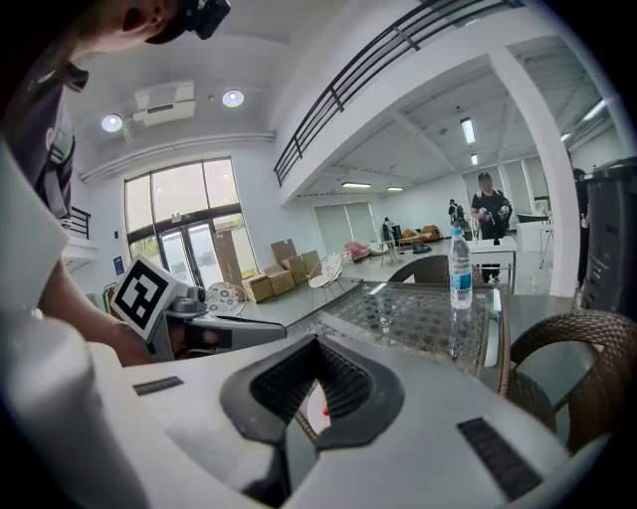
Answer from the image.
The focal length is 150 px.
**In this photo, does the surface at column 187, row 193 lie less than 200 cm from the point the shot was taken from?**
No.

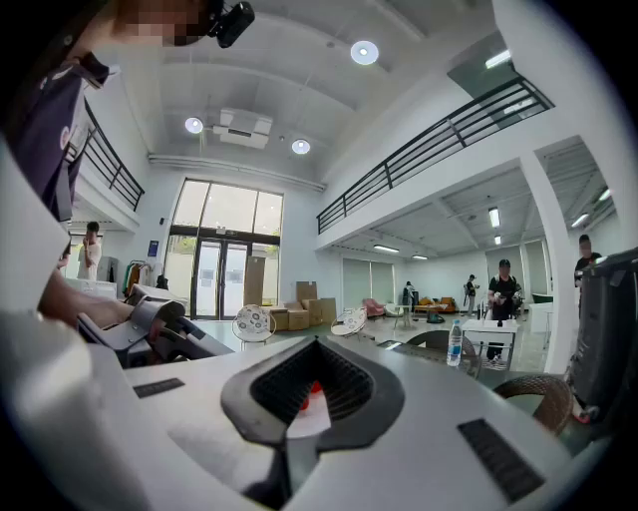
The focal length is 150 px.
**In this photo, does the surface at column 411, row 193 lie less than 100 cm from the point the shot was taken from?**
No.

